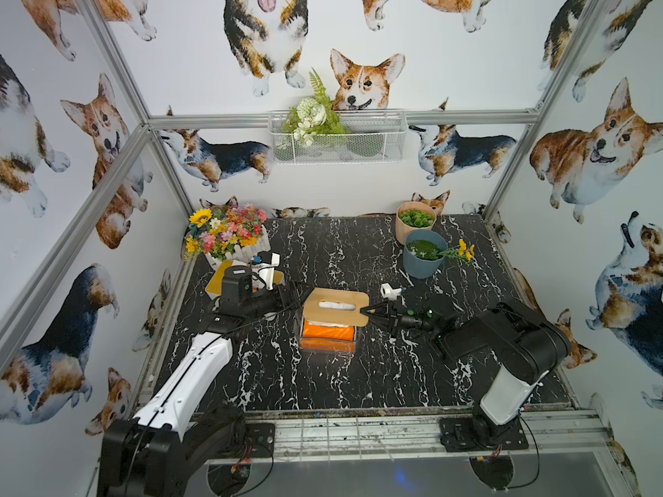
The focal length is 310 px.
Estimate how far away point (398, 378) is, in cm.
84.6
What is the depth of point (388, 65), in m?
0.857
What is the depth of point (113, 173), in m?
0.773
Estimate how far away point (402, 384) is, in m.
0.836
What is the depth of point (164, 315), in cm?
102.6
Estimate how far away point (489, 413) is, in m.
0.645
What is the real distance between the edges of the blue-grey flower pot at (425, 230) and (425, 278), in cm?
15.8
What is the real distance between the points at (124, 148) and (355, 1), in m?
0.706
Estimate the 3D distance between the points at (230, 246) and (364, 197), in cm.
54.6
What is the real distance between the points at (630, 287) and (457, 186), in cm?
60.1
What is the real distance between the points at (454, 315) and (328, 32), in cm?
76.6
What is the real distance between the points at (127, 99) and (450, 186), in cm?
108.2
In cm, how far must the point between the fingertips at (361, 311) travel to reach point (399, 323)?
10.3
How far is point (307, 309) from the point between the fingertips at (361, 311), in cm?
14.0
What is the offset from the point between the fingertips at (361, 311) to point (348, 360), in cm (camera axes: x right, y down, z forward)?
-3.0, 15.5, 6.9
